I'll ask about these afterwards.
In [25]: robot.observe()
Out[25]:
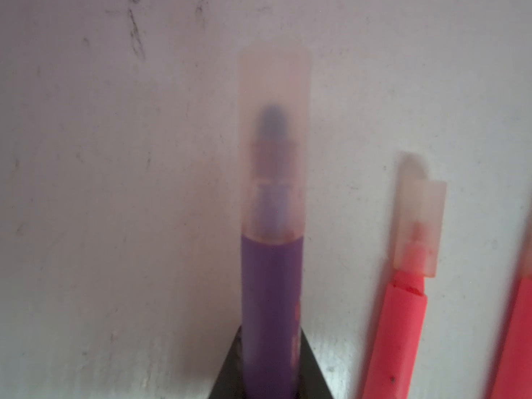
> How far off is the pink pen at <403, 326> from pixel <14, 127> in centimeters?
16.0 cm
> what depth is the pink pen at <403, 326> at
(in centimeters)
9.5 cm
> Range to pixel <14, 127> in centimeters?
8.7 cm
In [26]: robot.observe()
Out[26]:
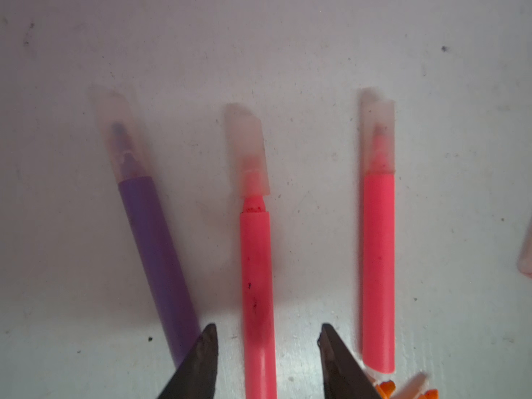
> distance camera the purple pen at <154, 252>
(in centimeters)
11.3 cm
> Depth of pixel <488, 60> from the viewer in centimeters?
14.3 cm
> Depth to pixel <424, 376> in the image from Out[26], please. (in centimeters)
13.5 cm
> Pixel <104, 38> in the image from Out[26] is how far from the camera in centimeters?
12.2 cm
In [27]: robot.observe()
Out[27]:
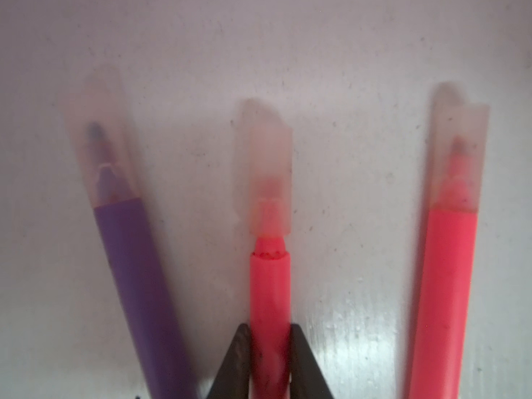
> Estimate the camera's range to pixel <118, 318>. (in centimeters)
9.4 cm
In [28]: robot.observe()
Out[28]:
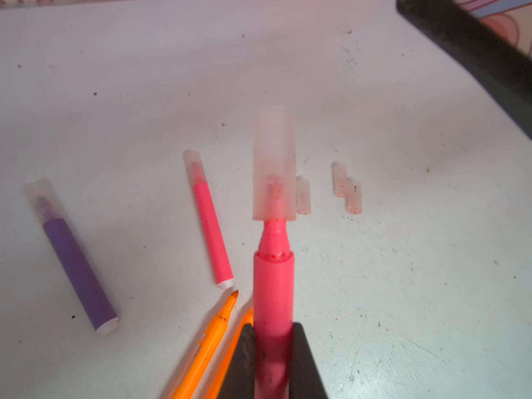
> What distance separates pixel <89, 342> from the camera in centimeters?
18.6 cm
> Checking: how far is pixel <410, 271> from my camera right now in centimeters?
27.3 cm
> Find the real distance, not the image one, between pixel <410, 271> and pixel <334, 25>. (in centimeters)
39.5 cm
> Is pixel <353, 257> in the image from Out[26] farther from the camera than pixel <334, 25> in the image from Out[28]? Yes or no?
No
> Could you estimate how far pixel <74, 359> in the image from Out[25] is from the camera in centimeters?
9.0 cm
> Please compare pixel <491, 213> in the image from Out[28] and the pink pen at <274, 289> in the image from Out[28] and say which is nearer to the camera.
The pink pen at <274, 289> in the image from Out[28]
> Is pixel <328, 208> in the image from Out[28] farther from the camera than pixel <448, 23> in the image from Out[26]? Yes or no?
Yes
